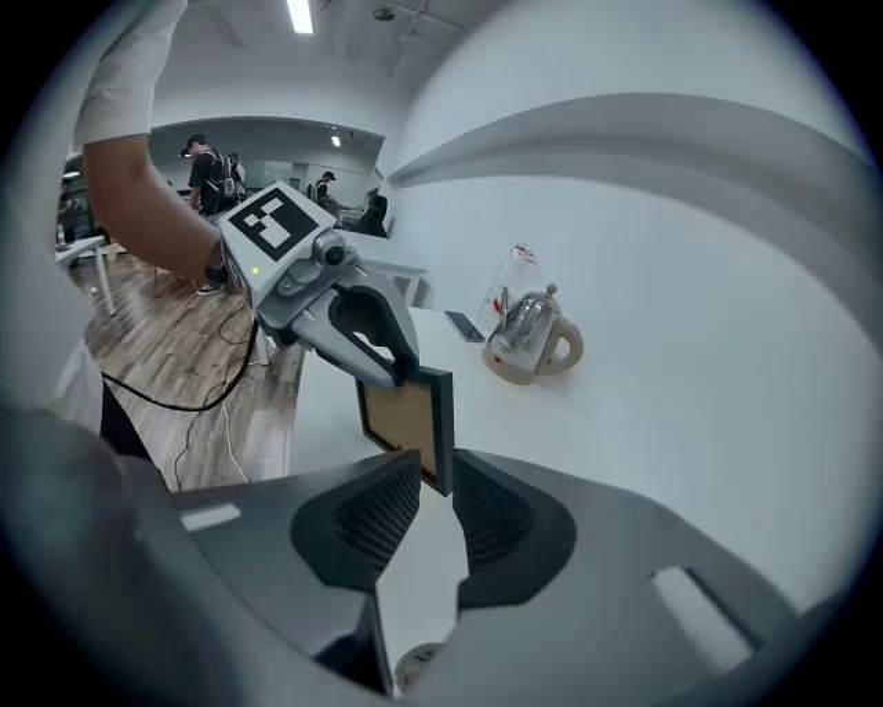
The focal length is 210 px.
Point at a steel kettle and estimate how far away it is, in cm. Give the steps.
Position in the image: (519, 350)
Edge pixels: (488, 338), (579, 330)
Span in pixels = √((579 − 488)² + (338 − 330)²) = 91 px
True span ≈ 21.6 cm
Distance = focal length × true span ÷ span in pixels = 210 × 21.6 ÷ 91 = 49.8 cm
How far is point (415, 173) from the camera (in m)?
1.816
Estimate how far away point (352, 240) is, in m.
1.349
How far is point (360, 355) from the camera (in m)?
0.162
